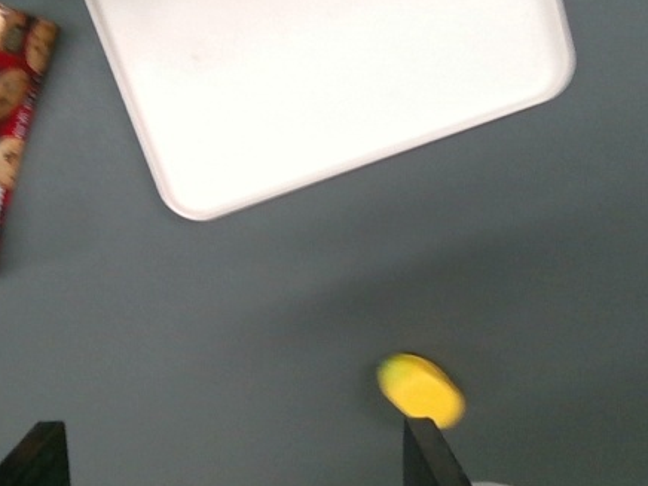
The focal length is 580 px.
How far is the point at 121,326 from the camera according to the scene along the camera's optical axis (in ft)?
1.747

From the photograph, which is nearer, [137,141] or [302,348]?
[137,141]

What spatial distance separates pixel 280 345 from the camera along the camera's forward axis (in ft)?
1.812

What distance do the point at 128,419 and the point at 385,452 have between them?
25.8 centimetres

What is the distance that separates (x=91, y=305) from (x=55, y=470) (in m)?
0.418

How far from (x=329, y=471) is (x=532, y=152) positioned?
0.366 metres

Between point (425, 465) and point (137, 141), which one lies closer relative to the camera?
point (425, 465)

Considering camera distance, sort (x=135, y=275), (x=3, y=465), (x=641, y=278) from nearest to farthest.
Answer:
1. (x=3, y=465)
2. (x=135, y=275)
3. (x=641, y=278)

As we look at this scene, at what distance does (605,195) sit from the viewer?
0.552 meters

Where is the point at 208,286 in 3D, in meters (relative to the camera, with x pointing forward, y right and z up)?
(0.533, -0.108, -0.040)

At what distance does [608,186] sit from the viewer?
21.68 inches

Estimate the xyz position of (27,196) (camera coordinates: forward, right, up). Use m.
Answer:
(0.498, -0.268, 0.042)

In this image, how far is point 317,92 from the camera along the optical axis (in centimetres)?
50.5

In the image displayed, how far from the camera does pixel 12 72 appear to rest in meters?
0.428

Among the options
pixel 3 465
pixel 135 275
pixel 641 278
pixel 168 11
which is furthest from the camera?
pixel 641 278

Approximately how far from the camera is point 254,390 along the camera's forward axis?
55.9cm

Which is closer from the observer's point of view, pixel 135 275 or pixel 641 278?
pixel 135 275

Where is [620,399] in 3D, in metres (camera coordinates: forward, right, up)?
(0.599, 0.293, -0.155)

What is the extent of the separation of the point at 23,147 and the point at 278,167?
0.228 metres

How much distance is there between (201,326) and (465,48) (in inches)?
13.63

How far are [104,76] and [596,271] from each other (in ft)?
1.594

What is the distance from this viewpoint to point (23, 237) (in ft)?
1.659

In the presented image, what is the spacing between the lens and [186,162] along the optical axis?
50.5cm
